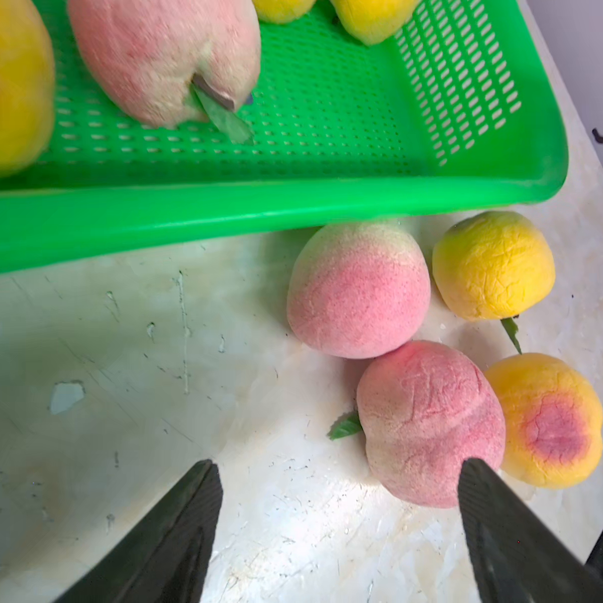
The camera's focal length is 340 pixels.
1. Suppose wrapping paper unrolled sideways across the frame reached the larger pink peach at (430, 413) first and the blushed yellow-orange peach at (547, 396) second. Which edge, right or left, did it start at?
Left.
2. Suppose the blushed yellow-orange peach at (547, 396) is pushed on its right side, camera view. Does it slide toward the larger pink peach at (430, 413)?
Yes.
